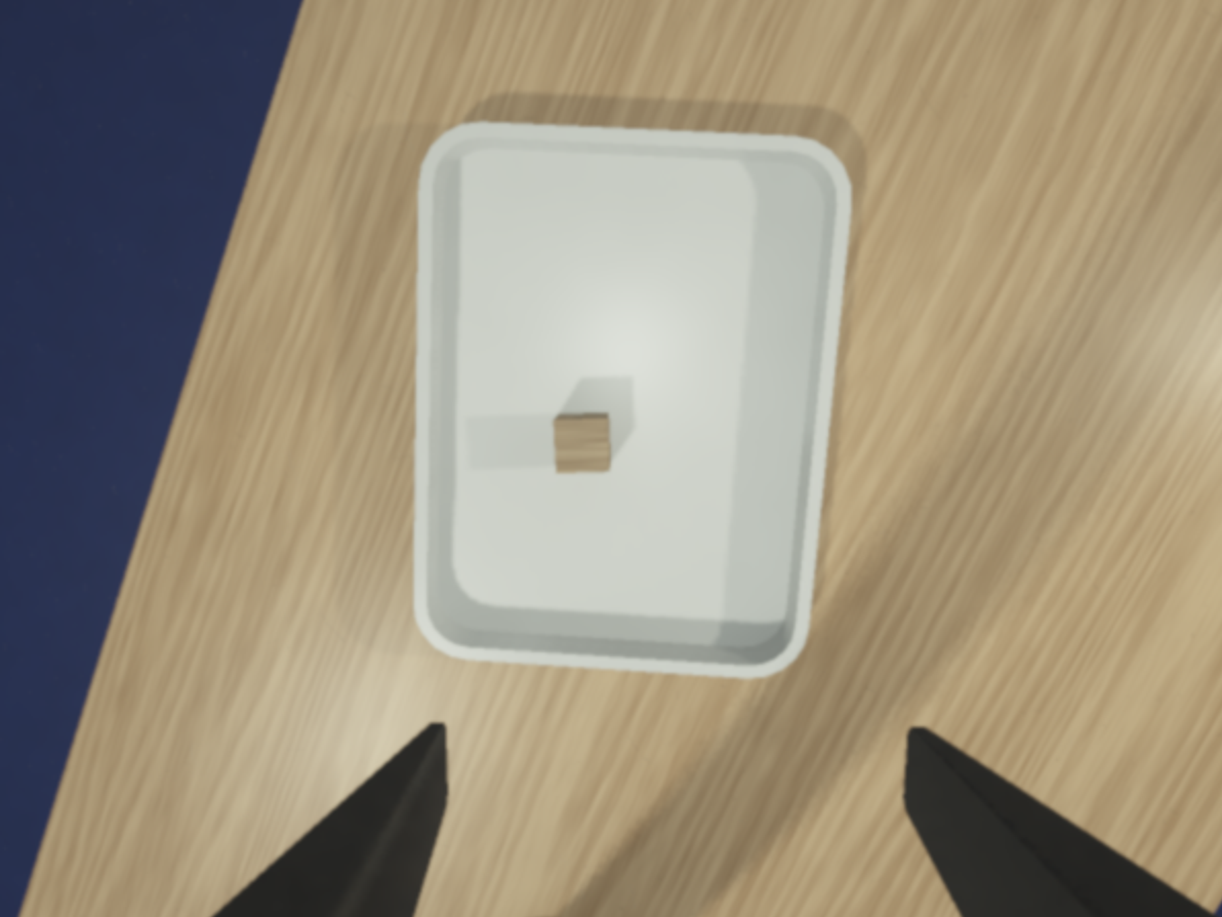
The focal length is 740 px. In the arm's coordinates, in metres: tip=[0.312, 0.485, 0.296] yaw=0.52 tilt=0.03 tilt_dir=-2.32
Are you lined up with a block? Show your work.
Block: pixel (583, 444)
Going straight down, the gripper lands at: (644, 457)
Offset right in the picture ≈ -0.030 m
Offset up in the picture ≈ 0.010 m
Picture right, in the arm's axes = (cos(yaw), sin(yaw)) = (cos(0.52), sin(0.52)) = (0.868, 0.497)
Picture up, in the arm's axes = (-sin(yaw), cos(yaw)) = (-0.497, 0.868)
Move = offset right × picture right + offset up × picture up = -0.030 × (0.868, 0.497) + 0.010 × (-0.497, 0.868) = (-0.031, -0.006) m
Goal = tip + move = (0.312, 0.485) + (-0.031, -0.006) = (0.281, 0.479) m
Length of the move = √((-0.031)² + (-0.006)²) = 0.032 m
Lined up (within 0.02 m)? 0.032 ≥ 0.02, so no
